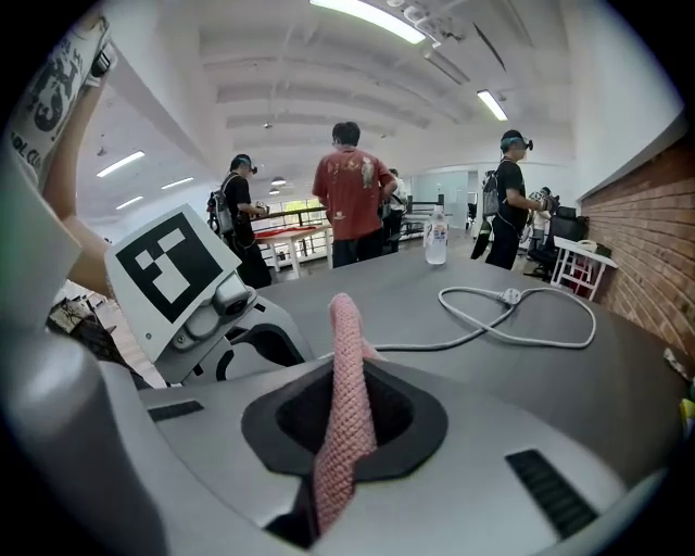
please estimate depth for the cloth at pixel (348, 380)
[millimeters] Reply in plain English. The distance from the camera to the cloth at pixel (348, 380) is 76 millimeters.
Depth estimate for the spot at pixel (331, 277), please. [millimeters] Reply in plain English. The range from the camera to the spot at pixel (331, 277) is 512 millimeters.
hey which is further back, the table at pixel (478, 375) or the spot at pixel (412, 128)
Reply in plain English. Out of the table at pixel (478, 375) and the spot at pixel (412, 128), the one further from the camera is the spot at pixel (412, 128).
